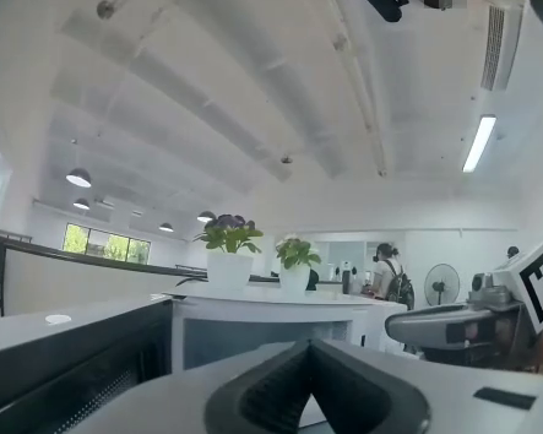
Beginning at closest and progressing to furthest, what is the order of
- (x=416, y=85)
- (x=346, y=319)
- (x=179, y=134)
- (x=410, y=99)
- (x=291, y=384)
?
(x=291, y=384) → (x=346, y=319) → (x=416, y=85) → (x=410, y=99) → (x=179, y=134)

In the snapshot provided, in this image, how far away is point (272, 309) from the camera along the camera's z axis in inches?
9.70

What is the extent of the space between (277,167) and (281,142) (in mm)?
749

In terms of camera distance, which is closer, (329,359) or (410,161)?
(329,359)

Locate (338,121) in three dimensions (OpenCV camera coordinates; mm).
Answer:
(1067, -1630, 2854)

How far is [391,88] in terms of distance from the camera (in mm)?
1955

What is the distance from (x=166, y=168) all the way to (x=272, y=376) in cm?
558.2

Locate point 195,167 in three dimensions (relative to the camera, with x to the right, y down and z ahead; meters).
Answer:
(-1.908, -1.256, 4.615)

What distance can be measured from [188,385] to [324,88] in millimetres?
3115

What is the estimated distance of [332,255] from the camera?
422.0 centimetres

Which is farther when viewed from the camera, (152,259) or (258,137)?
(152,259)

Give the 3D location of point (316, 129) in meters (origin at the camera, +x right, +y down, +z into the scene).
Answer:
(0.762, -1.594, 3.156)

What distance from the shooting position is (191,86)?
285.5 centimetres

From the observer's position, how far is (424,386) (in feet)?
0.105

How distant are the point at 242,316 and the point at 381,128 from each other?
3.296m

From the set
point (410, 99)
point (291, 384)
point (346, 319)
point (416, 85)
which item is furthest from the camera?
point (410, 99)

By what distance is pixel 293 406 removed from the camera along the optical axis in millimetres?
65

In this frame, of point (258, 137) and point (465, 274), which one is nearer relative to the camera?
point (465, 274)

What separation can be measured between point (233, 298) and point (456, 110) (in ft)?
11.308

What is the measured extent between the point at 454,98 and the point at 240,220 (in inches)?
125.49

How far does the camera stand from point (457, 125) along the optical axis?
1.883m

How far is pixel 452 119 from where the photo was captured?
1.856 metres

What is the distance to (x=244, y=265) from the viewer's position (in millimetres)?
350
